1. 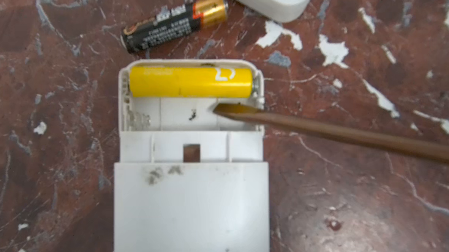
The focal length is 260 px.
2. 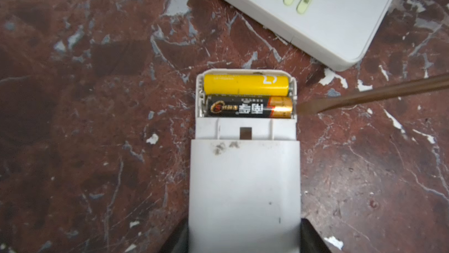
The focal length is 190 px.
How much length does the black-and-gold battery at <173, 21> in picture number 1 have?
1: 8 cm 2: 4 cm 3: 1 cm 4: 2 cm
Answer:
2
